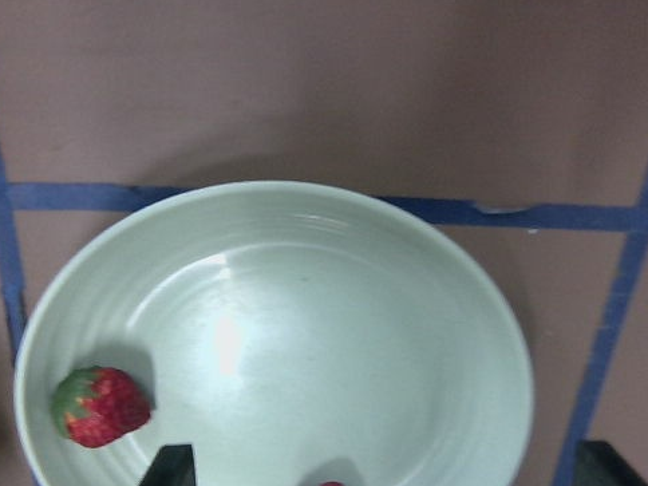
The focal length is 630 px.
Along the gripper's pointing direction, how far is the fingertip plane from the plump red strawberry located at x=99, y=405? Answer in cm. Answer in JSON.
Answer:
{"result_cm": 7.1}
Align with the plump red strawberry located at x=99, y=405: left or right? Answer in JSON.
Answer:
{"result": "left"}
